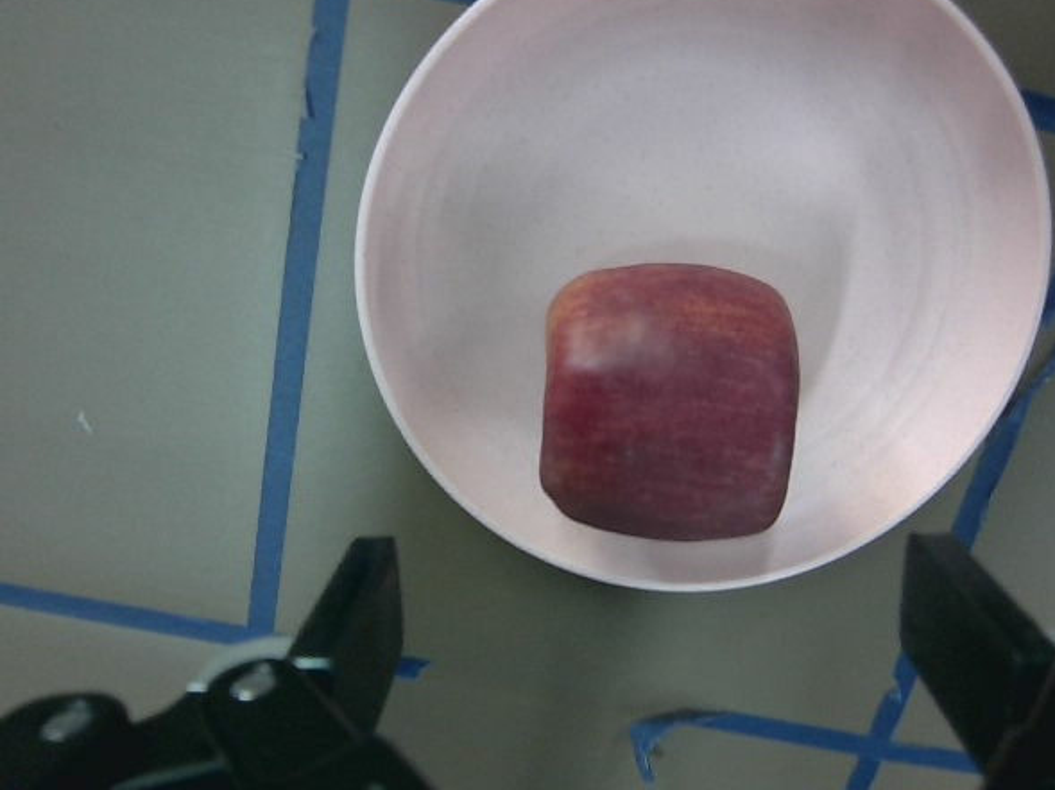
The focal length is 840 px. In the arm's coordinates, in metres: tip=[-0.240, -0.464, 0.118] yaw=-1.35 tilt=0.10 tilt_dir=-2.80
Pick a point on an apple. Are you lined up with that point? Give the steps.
Apple: pixel (670, 359)
Going straight down, the gripper lands at: (637, 467)
Gap right in the image: about 0.008 m
Gap up in the image: about 0.024 m
Image right, in the arm's axes = (cos(yaw), sin(yaw)) = (cos(-1.35), sin(-1.35)) = (0.219, -0.976)
Image up, in the arm's axes = (-sin(yaw), cos(yaw)) = (0.976, 0.219)
Move = gap right * image right + gap up * image up = 0.008 * (0.219, -0.976) + 0.024 * (0.976, 0.219) = (0.025, -0.003) m
Target = tip + move = (-0.240, -0.464) + (0.025, -0.003) = (-0.215, -0.467) m
Distance to move = sqrt(0.025^2 + (-0.003)^2) = 0.025 m
Lined up (within 0.02 m)? 0.025 >= 0.02, so no
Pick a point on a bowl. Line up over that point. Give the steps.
Bowl: pixel (765, 104)
Going straight down, the gripper lands at: (637, 467)
Gap right in the image: about 0.041 m
Gap up in the image: about 0.080 m
Image right, in the arm's axes = (cos(yaw), sin(yaw)) = (cos(-1.35), sin(-1.35)) = (0.219, -0.976)
Image up, in the arm's axes = (-sin(yaw), cos(yaw)) = (0.976, 0.219)
Move = gap right * image right + gap up * image up = 0.041 * (0.219, -0.976) + 0.080 * (0.976, 0.219) = (0.087, -0.022) m
Target = tip + move = (-0.240, -0.464) + (0.087, -0.022) = (-0.153, -0.486) m
Distance to move = sqrt(0.087^2 + (-0.022)^2) = 0.090 m
Already lined up (within 0.02 m)? 0.090 >= 0.02, so no
